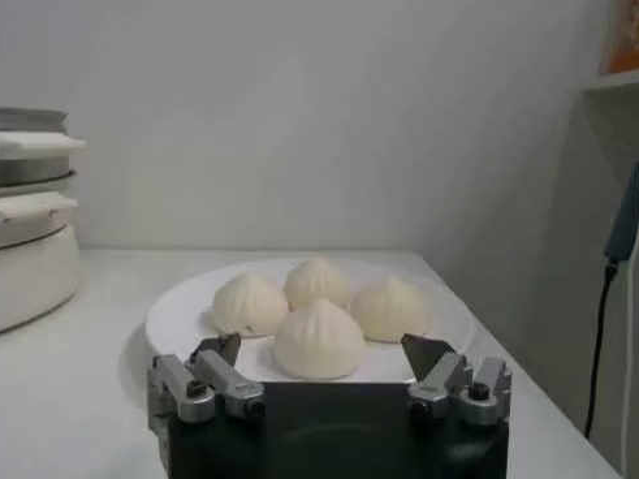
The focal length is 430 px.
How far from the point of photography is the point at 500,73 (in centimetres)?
68.5

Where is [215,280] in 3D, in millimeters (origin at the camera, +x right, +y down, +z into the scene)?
(-127, 50, 519)

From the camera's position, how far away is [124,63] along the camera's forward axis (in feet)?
2.223

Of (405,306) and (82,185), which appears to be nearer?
(405,306)

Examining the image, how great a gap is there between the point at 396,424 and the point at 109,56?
730 millimetres

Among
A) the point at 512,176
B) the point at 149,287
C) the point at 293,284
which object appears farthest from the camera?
the point at 512,176

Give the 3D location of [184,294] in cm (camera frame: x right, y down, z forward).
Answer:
(-14.9, 6.1, 46.9)

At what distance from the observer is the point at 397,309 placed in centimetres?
39.8

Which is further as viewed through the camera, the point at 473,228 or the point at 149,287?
the point at 473,228

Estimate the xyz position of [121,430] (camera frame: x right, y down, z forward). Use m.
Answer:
(-0.137, 0.131, 0.289)

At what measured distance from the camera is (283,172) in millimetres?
709

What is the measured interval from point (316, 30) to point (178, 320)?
1.583 ft

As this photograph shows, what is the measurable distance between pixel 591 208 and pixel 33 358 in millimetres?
831

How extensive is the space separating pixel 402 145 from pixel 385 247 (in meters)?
0.172

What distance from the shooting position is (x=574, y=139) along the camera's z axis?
0.721m

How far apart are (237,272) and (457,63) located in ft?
1.530

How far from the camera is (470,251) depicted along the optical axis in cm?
75.5

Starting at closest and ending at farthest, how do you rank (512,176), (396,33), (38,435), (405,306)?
(38,435)
(405,306)
(396,33)
(512,176)

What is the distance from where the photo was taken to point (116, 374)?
1.168 feet

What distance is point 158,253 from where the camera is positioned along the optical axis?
0.704 m

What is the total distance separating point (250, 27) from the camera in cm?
65.5

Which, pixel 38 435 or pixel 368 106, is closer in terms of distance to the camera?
pixel 38 435

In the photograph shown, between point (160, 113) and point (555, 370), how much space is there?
846 mm
